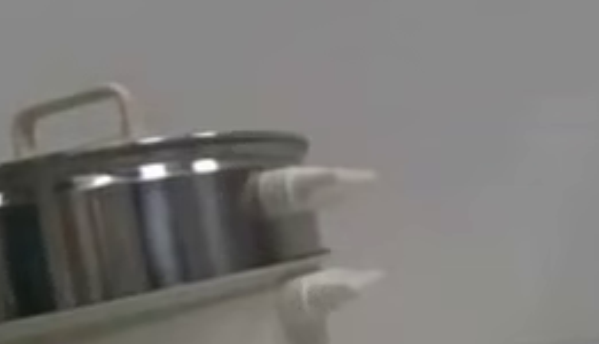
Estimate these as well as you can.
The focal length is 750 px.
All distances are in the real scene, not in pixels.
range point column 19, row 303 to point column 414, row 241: 48.7 centimetres.
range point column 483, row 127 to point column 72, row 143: 45.1 centimetres.
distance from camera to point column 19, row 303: 35.6 centimetres.
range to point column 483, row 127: 76.3 centimetres.
